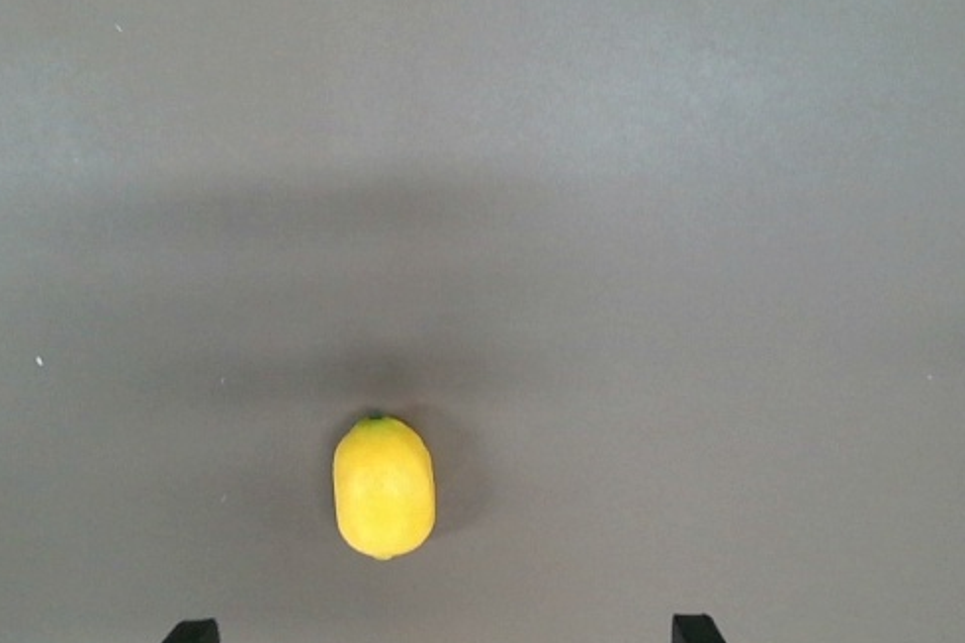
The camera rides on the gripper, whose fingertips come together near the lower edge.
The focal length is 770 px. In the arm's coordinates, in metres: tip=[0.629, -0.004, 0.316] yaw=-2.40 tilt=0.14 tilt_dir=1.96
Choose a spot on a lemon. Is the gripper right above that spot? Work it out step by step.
Lemon: at (384, 481)
Where the gripper would land: (498, 324)
Error right in the image ≈ -0.064 m
Error up in the image ≈ -0.079 m
Image right, in the arm's axes = (cos(yaw), sin(yaw)) = (cos(-2.40), sin(-2.40)) = (-0.737, -0.675)
Image up, in the arm's axes = (-sin(yaw), cos(yaw)) = (0.675, -0.737)
Move = error right × image right + error up × image up = -0.064 × (-0.737, -0.675) + (-0.079) × (0.675, -0.737) = (-0.006, 0.101) m
Target = tip + move = (0.629, -0.004) + (-0.006, 0.101) = (0.623, 0.097) m
Length of the move = √((-0.006)² + 0.101²) = 0.101 m
Lined up (within 0.02 m)? 0.101 ≥ 0.02, so no
